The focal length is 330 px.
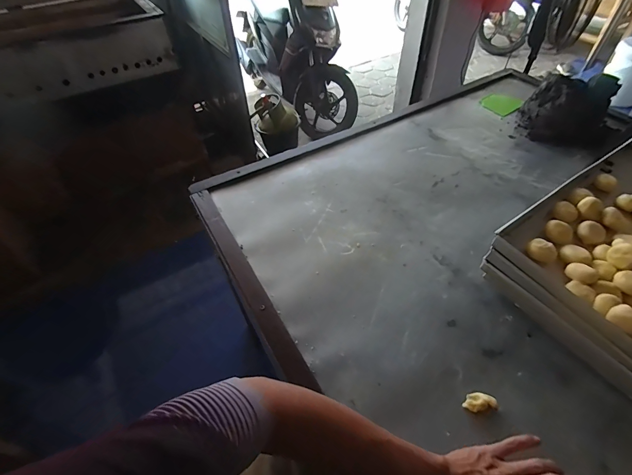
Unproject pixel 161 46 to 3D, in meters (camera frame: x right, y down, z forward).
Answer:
(-0.752, -0.927, 1.607)

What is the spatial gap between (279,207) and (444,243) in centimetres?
36.7

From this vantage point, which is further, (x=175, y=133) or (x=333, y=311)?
(x=175, y=133)

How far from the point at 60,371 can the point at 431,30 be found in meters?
2.769

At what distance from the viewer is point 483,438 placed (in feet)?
1.479

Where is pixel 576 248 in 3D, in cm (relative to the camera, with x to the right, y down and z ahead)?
(41.4, 1.7, 52.6)

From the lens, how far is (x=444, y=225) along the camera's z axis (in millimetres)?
714

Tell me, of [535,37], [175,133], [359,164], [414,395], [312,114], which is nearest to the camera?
[414,395]

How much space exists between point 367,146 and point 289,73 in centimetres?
152.4

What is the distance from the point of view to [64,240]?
171.7cm

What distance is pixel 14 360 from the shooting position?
5.458 feet

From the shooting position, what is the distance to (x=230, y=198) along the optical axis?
79.8 centimetres

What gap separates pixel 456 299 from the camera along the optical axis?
58.9cm

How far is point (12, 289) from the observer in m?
1.626

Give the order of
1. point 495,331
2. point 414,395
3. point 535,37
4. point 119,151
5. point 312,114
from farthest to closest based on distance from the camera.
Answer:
point 312,114 → point 119,151 → point 535,37 → point 495,331 → point 414,395

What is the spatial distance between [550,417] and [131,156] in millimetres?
2021

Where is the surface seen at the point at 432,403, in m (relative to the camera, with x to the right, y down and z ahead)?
(0.169, 0.241, 0.481)

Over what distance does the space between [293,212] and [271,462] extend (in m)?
0.479

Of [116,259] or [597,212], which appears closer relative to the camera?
[597,212]

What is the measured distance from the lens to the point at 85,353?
6.632 feet

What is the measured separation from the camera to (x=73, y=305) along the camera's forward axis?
187.9 centimetres

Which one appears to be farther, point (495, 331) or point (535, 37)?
point (535, 37)

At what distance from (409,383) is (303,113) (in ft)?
7.016
